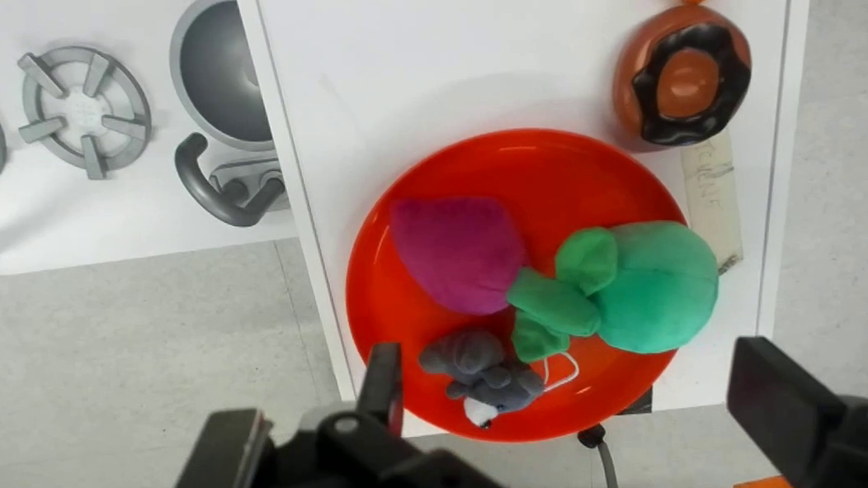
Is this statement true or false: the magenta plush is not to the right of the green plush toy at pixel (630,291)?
true

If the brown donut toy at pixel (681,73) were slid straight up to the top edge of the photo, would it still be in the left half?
no

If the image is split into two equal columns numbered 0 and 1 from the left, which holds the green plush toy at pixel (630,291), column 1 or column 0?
column 1

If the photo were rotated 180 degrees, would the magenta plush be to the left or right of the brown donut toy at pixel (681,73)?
right

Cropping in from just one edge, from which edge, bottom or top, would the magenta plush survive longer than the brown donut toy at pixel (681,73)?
top

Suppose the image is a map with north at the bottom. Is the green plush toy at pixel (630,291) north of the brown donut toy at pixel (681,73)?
yes

